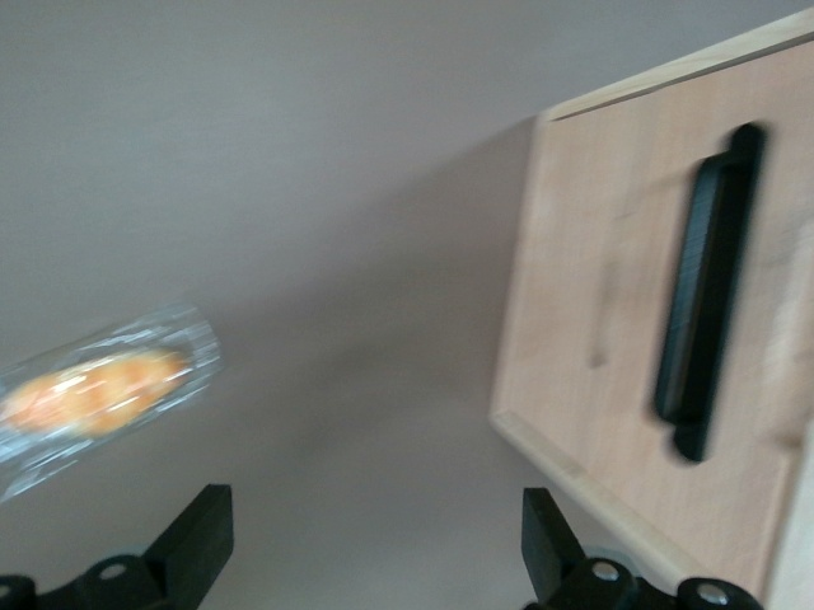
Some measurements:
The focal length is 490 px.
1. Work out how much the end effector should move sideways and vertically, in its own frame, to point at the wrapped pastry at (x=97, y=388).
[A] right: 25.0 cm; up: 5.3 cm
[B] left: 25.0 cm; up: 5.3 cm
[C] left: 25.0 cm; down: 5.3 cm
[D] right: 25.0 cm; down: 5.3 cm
C
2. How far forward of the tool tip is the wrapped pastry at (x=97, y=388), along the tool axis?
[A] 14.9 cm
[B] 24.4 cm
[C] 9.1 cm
B
